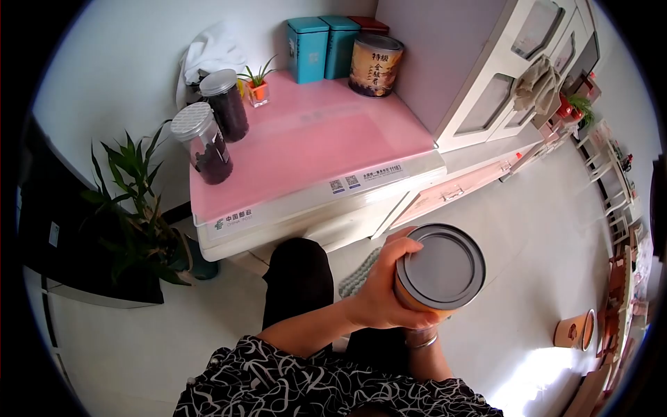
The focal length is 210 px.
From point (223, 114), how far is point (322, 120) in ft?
0.559

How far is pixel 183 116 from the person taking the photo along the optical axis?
191mm

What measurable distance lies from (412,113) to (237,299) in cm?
84.0

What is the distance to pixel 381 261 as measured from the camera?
20.4 centimetres

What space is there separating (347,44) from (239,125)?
265 millimetres

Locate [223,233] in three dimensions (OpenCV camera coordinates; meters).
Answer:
(-0.166, 0.033, 0.259)

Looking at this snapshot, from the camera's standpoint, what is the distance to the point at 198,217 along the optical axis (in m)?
0.261

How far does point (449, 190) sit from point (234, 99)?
0.658 meters

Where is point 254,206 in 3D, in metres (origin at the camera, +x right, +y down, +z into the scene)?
(-0.123, -0.004, 0.279)

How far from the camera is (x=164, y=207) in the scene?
0.608 metres

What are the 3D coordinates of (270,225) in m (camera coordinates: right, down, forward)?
(-0.099, 0.021, 0.277)

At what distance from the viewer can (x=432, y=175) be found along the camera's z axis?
0.366 meters

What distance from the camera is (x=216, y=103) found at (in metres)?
0.245

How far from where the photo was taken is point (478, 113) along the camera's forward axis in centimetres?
35.8

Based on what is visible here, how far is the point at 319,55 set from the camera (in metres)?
0.354

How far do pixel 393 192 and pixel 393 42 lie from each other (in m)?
0.319

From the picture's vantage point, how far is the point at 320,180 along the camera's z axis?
1.012ft
